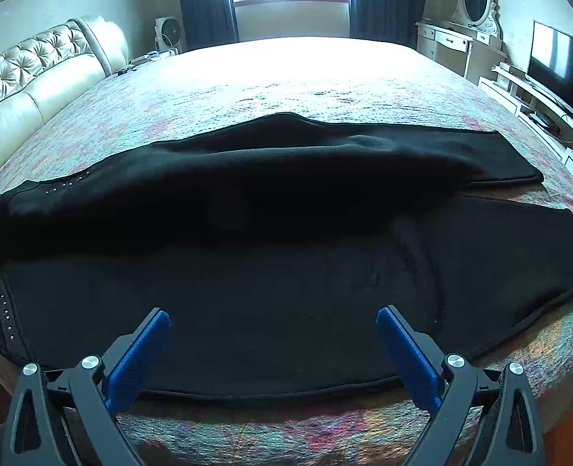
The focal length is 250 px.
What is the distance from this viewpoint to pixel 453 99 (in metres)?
0.428

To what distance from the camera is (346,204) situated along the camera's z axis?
0.209 metres

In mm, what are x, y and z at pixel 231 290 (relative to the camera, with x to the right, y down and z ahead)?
(-37, 39, 164)

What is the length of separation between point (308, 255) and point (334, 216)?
4.4cm

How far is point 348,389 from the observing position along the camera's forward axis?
0.116m

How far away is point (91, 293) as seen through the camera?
0.164 m

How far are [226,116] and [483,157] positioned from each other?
377 mm

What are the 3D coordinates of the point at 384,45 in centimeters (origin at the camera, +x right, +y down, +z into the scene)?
(55.5, -102.9, 101.6)

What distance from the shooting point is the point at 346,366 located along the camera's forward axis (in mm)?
127

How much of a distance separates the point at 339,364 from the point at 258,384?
0.047 meters

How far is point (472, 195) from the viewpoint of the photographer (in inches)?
8.44

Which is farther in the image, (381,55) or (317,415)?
(381,55)

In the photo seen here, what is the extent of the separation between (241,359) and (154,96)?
2.172 feet

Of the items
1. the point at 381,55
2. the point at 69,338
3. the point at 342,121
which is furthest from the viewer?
the point at 381,55

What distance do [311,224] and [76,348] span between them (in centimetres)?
22.0

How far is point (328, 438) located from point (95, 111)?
960 mm

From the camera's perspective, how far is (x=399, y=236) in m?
0.186

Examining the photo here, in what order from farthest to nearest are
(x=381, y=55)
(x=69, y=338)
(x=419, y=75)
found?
(x=381, y=55) > (x=419, y=75) > (x=69, y=338)

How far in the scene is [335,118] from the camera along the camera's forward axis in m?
0.324

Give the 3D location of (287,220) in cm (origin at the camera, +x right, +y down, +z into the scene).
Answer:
(0.1, -1.0, 20.2)

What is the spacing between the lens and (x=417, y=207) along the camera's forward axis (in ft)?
0.673

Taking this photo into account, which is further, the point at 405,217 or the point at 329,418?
the point at 405,217

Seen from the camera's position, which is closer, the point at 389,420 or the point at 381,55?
the point at 389,420
